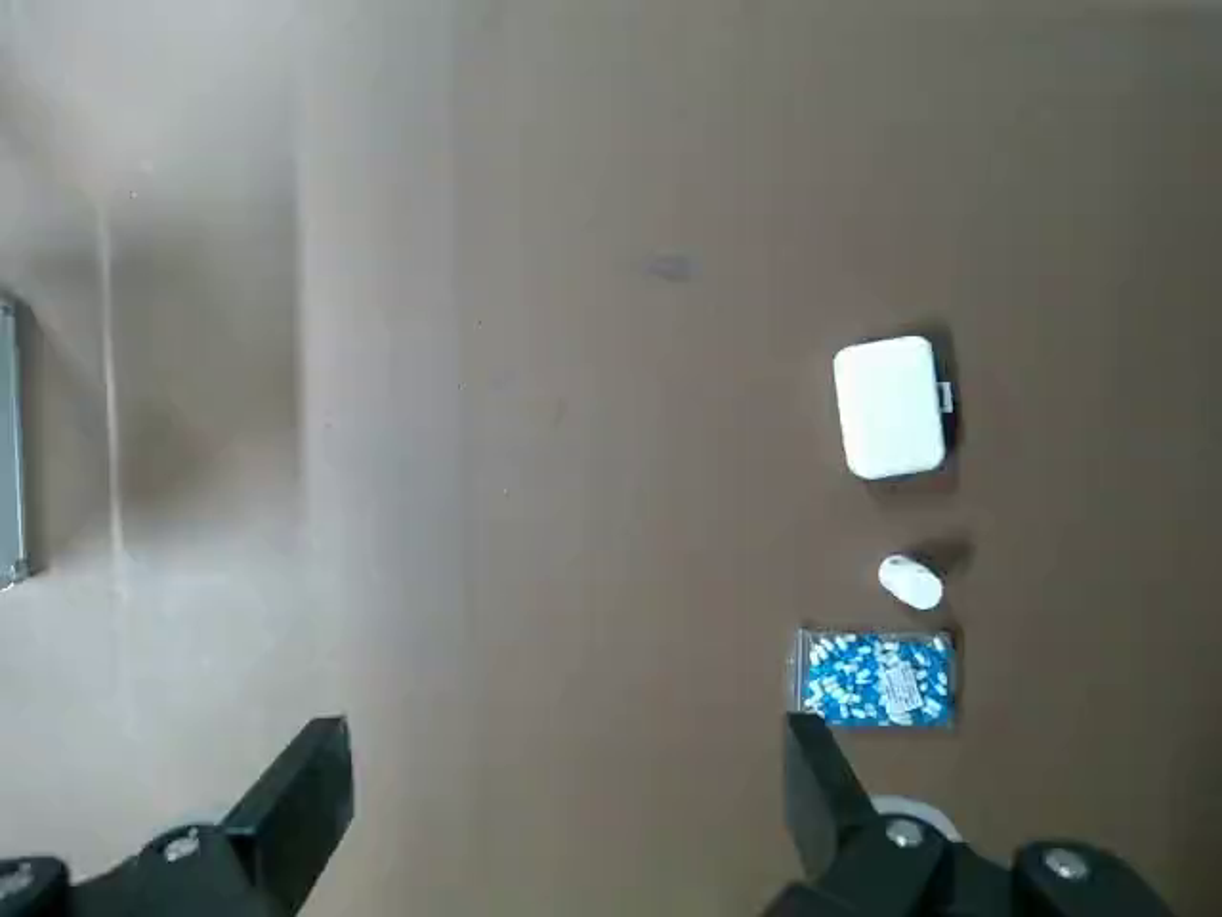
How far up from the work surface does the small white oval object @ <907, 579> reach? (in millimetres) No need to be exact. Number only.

53

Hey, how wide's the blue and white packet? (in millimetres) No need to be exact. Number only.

82

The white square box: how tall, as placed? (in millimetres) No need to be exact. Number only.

32

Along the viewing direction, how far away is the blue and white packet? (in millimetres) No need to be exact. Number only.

632

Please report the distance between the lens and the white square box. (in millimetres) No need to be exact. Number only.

587

